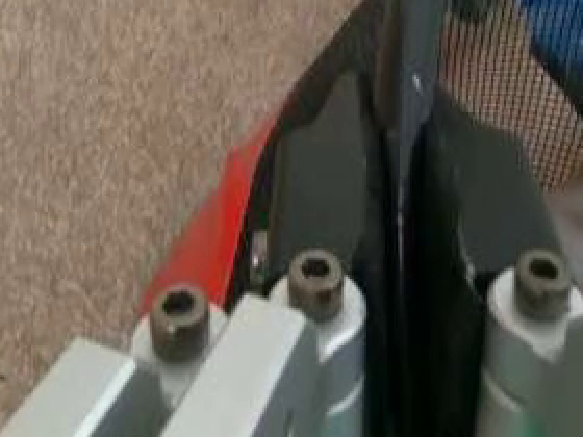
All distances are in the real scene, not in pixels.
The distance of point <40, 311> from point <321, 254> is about 0.251 m.
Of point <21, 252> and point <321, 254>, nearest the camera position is point <321, 254>.
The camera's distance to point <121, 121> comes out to 0.337 m.
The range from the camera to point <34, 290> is 0.312 m.
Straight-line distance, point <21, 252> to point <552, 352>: 0.274 m.
